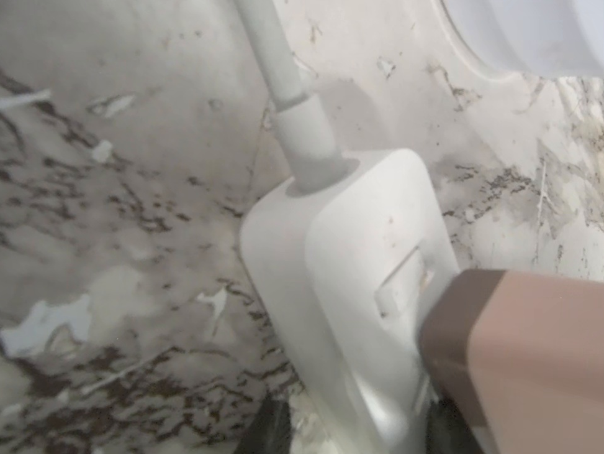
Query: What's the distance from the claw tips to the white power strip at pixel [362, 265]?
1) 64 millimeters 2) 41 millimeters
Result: 2)
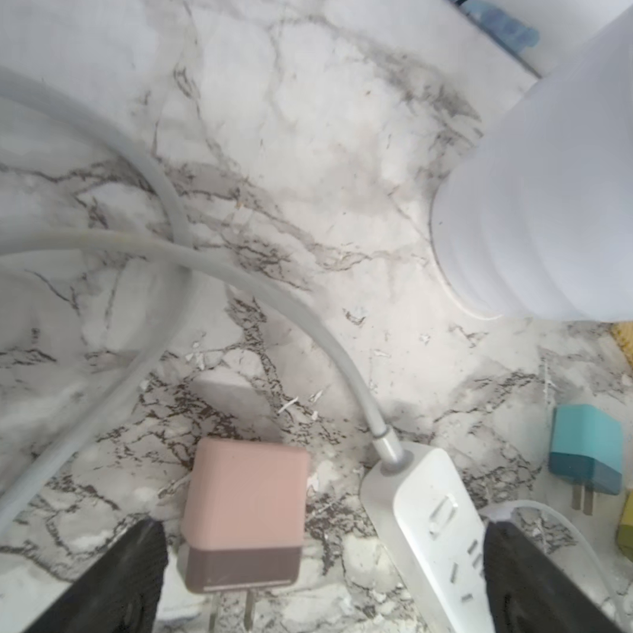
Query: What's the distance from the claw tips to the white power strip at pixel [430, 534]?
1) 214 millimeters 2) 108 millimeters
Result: 2)
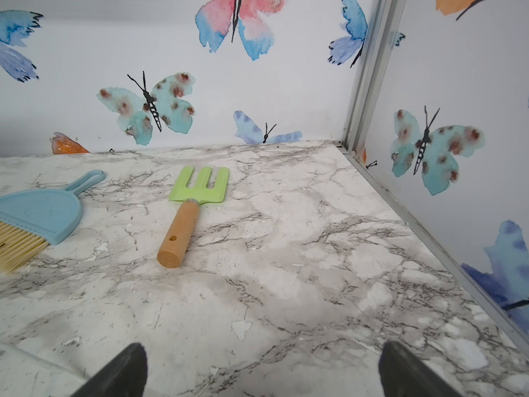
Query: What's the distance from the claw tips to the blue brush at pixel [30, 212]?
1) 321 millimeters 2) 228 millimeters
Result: 1)
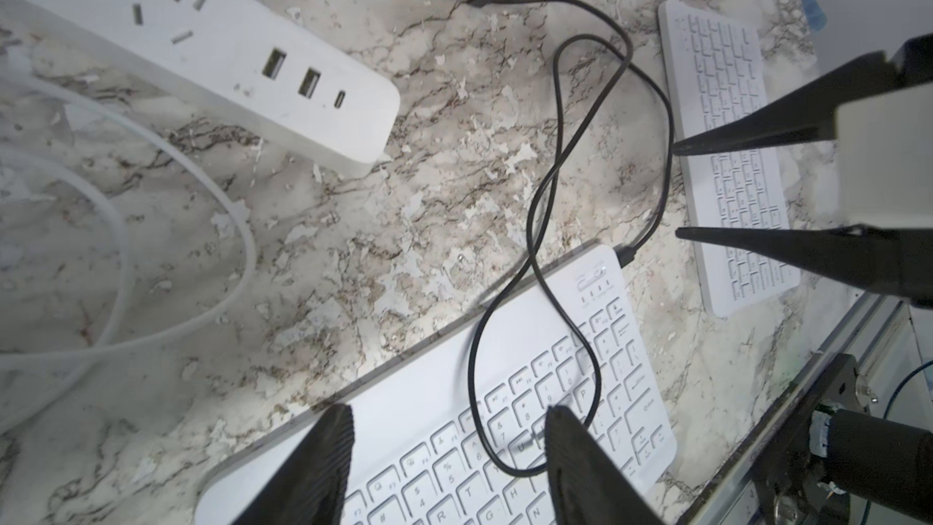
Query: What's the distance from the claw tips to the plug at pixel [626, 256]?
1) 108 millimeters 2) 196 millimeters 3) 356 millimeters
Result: 2)
